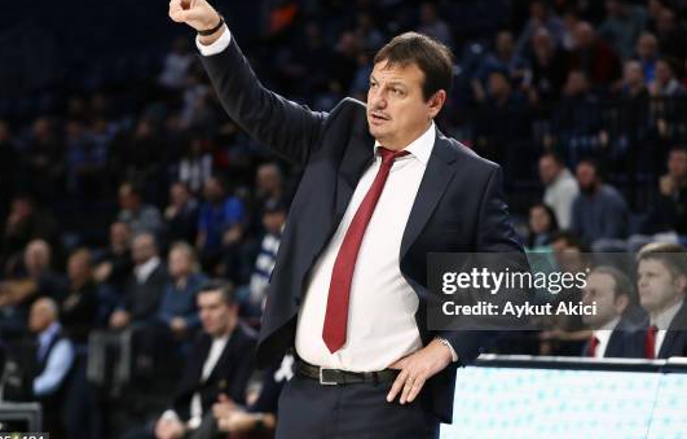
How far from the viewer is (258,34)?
66.9ft

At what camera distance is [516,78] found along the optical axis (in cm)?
1270

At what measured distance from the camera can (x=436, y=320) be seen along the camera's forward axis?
12.2 ft

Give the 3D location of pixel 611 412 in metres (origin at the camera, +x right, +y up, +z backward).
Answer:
(0.98, -0.70, -5.14)

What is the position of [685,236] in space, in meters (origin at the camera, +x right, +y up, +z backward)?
(2.39, -0.12, -9.86)

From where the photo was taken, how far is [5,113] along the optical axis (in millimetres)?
19513

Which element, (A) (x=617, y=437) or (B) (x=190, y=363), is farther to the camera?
(B) (x=190, y=363)

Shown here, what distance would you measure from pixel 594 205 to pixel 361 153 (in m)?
6.62

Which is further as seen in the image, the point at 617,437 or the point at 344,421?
the point at 617,437

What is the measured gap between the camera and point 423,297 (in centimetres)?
368

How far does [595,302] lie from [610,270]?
523mm

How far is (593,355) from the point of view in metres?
6.14

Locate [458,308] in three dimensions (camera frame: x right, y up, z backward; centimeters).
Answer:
(30, -24, -372)

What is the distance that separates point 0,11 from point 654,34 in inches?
491

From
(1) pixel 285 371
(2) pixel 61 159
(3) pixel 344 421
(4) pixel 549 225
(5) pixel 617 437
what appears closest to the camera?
(3) pixel 344 421

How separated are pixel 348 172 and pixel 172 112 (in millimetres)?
13852

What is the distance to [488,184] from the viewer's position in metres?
3.78

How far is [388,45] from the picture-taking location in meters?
3.76

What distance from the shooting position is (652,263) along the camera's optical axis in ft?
18.6

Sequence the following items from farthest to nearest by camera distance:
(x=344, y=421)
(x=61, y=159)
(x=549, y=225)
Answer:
(x=61, y=159), (x=549, y=225), (x=344, y=421)

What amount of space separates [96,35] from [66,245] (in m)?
7.91

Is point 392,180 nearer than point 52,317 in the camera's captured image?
Yes

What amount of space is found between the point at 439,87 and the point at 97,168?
42.8 ft
